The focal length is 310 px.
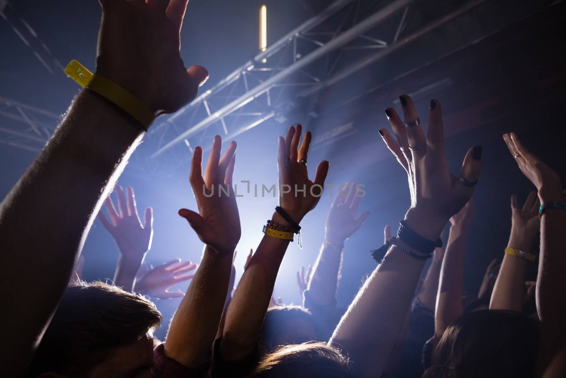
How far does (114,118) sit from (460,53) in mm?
4141

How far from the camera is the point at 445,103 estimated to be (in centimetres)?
405

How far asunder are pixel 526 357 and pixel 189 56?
16.2ft

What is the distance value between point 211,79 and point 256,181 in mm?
2700

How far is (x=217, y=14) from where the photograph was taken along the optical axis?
12.8 ft

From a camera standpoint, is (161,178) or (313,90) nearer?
(313,90)

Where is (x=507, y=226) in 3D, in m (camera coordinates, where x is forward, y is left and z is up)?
(3.53, -2.54, -0.42)

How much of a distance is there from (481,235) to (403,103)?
3.43 metres

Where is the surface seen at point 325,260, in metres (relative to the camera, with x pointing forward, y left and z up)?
(2.57, -0.35, -0.59)

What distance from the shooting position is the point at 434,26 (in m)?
3.12

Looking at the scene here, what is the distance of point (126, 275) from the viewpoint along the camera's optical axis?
6.70ft

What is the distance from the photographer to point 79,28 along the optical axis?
13.5 feet

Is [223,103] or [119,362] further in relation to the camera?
[223,103]

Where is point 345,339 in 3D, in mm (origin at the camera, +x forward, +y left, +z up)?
(1033, -208, -499)

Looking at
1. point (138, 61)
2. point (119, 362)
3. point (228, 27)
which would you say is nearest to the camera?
point (138, 61)

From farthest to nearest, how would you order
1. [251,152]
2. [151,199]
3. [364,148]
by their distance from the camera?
[151,199] → [251,152] → [364,148]

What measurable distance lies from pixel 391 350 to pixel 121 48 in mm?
1098

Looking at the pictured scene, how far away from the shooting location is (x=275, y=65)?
444cm

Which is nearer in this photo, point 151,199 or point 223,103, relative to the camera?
point 223,103

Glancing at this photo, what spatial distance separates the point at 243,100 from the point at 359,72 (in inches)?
66.5

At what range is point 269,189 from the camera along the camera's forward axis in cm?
662

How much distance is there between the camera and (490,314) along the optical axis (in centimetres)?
124

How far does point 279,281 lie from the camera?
6.89 metres
